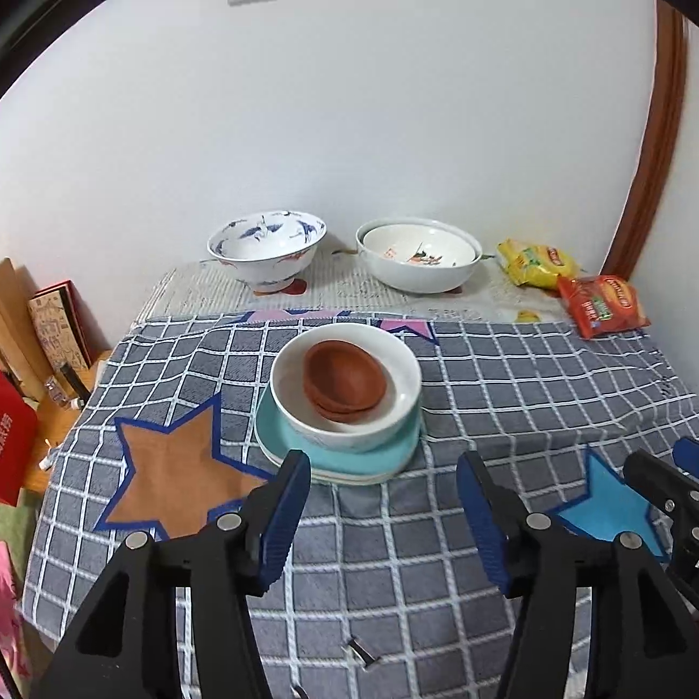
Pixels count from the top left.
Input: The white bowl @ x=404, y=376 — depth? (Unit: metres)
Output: Approximately 0.285 metres.
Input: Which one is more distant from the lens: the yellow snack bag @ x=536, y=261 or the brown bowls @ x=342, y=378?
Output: The yellow snack bag sits farther back.
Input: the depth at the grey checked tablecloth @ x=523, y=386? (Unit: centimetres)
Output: It's roughly 37.1 centimetres from the lens.
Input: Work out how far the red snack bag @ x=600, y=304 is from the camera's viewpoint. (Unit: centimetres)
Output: It's about 44.3 centimetres away.
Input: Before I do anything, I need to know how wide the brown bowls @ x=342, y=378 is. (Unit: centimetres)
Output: Roughly 7.2 centimetres.
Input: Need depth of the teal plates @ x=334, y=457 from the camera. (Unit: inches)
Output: Roughly 10.3 inches from the viewpoint.
